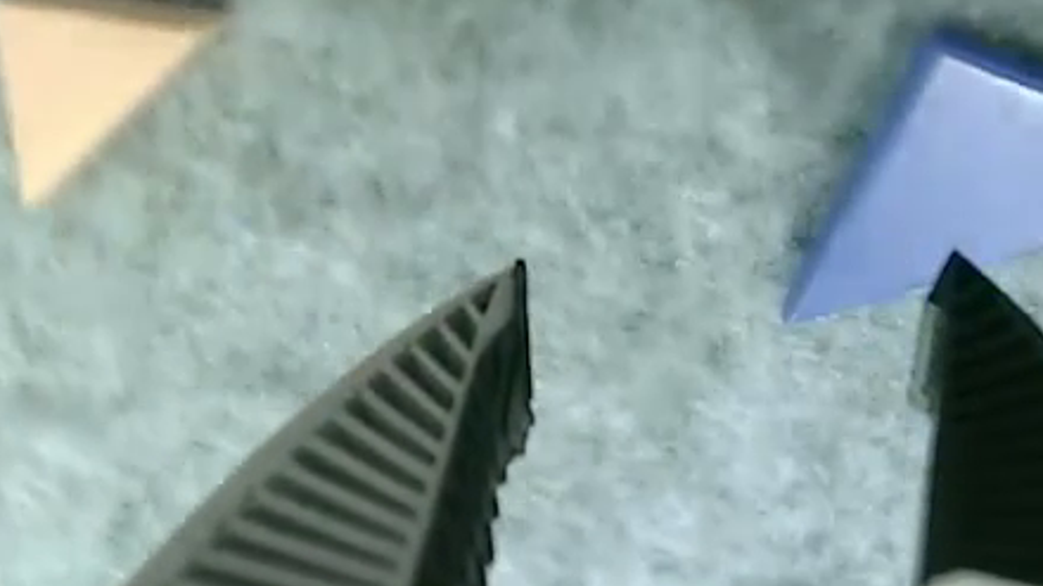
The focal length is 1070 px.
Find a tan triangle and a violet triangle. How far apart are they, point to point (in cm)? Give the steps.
Tan triangle: at (84, 67), depth ≈ 17.0 cm
Violet triangle: at (1020, 174), depth ≈ 16.2 cm
Difference across the image ≈ 14.6 cm
Depth difference = 17.0 - 16.2 = 0.8 cm
Total distance = sqrt(difference across the image^2 + depth difference^2) = sqrt(14.6^2 + 0.8^2) = 14.6 cm
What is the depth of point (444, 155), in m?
0.17
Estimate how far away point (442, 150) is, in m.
0.17
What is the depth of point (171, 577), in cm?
8.3
